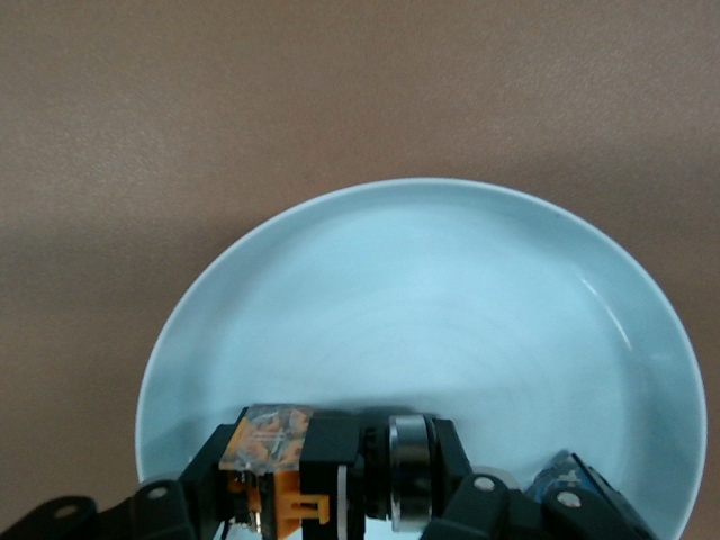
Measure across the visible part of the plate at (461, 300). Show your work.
Physical span ≈ 16.3 cm
Edges: (172, 314), (699, 374)
Apparent span = √((699 − 172)² + (374 − 314)²) = 530 px
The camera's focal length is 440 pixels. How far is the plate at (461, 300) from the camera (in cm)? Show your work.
Distance = focal length × physical span ÷ apparent span = 440 × 16.3 ÷ 530 = 13.5 cm
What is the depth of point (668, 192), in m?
0.142
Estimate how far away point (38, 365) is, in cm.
15.8
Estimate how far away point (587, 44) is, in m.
0.133
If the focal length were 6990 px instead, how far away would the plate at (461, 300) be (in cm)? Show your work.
Distance = focal length × physical span ÷ apparent span = 6990 × 16.3 ÷ 530 = 215.0 cm
